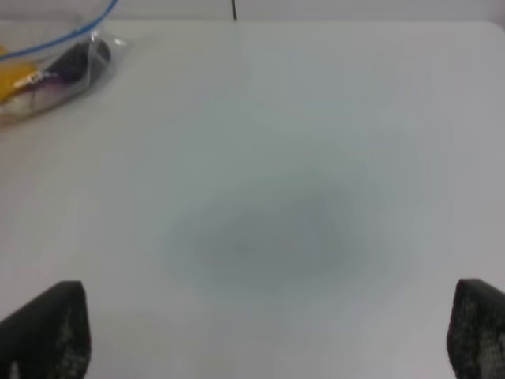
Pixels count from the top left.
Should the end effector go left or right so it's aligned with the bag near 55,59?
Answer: Left
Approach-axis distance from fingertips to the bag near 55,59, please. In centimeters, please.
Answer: Around 39.5 centimeters
